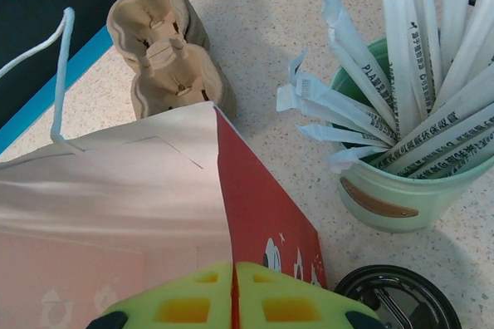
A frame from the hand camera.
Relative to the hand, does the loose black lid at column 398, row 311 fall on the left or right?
Right
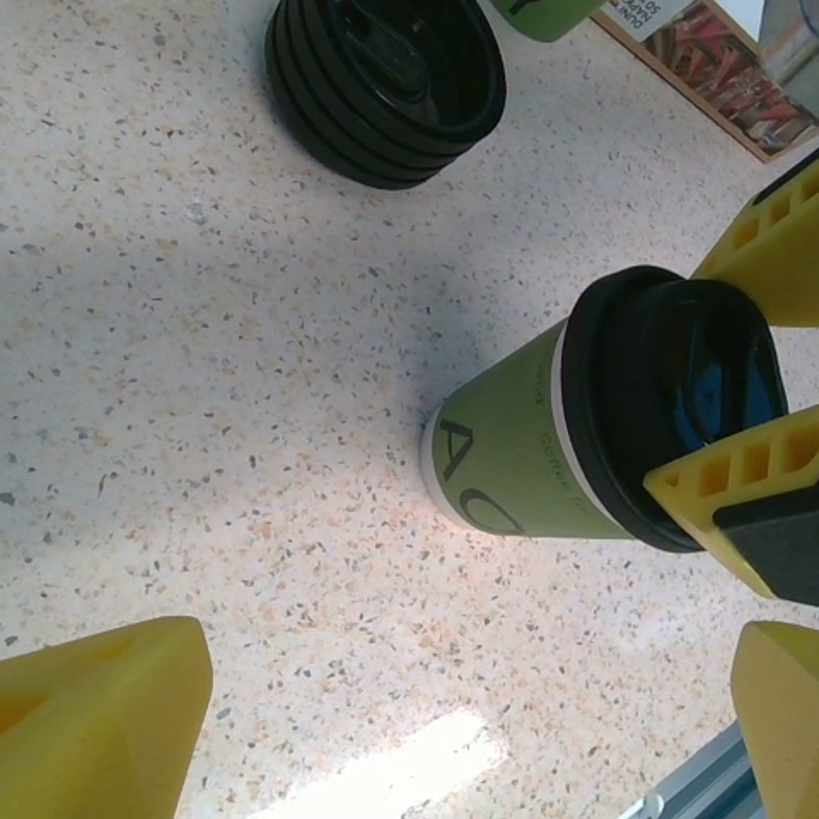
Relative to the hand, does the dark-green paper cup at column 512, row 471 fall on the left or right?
Right
